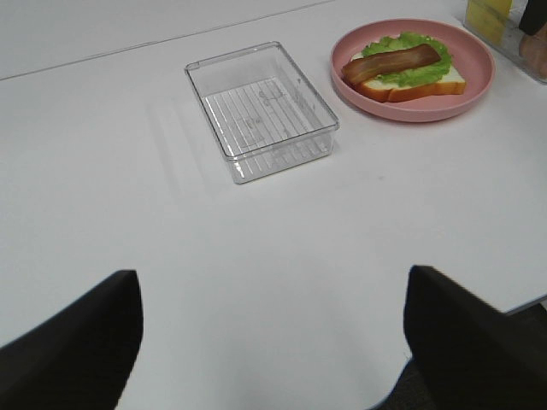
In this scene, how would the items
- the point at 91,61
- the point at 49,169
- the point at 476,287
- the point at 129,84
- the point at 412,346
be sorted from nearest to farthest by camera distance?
the point at 412,346
the point at 476,287
the point at 49,169
the point at 129,84
the point at 91,61

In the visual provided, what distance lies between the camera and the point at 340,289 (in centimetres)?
38.6

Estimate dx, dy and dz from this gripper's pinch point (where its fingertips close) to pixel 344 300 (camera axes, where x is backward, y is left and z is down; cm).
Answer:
(-25.7, -6.5, 7.0)

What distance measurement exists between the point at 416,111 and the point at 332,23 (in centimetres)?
27.2

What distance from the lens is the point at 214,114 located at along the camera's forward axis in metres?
0.558

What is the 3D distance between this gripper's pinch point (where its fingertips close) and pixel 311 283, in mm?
279

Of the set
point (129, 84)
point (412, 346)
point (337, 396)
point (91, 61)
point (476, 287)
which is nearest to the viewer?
point (412, 346)

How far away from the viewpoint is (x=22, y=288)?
0.404 metres

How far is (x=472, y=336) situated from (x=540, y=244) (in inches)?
15.18

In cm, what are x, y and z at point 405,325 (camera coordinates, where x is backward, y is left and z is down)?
(-12.2, -3.8, 4.0)

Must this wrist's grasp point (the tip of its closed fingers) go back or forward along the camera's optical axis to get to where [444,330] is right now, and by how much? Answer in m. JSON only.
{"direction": "back", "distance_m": 0.022}

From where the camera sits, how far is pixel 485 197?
17.54 inches

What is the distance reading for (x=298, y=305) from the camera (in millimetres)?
377

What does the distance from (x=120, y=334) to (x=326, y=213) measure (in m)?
0.352

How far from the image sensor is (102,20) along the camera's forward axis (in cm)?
73.8

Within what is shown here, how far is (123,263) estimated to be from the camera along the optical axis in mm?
416

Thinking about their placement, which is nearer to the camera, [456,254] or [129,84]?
[456,254]

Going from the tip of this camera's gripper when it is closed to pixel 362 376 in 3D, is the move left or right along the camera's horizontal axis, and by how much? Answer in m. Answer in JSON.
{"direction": "right", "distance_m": 0.072}

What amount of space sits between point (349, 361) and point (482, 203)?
0.727 ft

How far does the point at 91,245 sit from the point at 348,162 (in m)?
0.292

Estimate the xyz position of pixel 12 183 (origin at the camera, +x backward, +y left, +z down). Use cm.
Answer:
(-49.5, 30.2, -0.4)

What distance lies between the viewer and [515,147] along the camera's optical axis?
490 millimetres

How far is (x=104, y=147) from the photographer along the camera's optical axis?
0.528 m

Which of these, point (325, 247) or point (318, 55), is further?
point (318, 55)

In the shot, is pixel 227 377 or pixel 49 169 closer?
pixel 227 377

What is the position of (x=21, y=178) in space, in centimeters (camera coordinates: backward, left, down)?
(-50.0, 29.4, -1.0)
